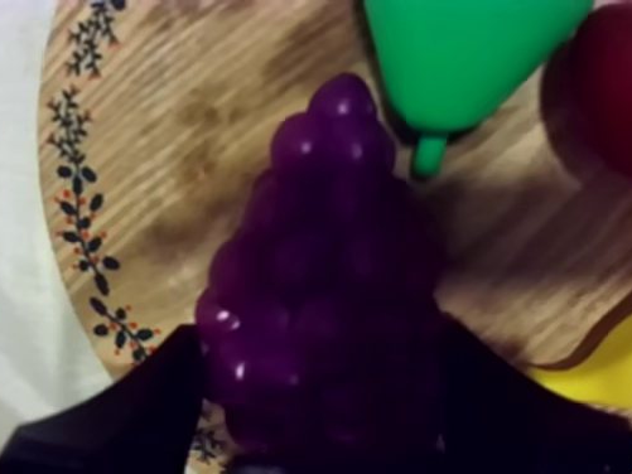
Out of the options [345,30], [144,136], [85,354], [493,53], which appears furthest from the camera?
[85,354]

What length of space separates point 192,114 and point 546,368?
0.152 m

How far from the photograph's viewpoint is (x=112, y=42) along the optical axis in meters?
0.161

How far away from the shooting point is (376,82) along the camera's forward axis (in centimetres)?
14.8

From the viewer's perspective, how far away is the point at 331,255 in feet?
0.372

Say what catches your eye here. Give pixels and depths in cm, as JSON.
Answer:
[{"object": "board", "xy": [173, 153], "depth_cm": 16.8}]

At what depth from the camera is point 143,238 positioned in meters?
0.176

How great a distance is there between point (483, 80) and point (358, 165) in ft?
0.123

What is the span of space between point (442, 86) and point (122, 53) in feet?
0.389

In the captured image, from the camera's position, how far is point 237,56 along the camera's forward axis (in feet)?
0.515

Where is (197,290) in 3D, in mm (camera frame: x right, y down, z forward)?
(-44, 20, 176)

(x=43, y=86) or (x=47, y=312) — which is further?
(x=47, y=312)

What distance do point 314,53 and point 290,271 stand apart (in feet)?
0.255

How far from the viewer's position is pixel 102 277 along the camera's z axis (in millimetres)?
181

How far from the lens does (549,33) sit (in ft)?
0.314

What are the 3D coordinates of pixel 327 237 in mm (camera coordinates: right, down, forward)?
(3, 0, 114)

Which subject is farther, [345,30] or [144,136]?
[144,136]

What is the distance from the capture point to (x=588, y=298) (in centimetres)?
14.2
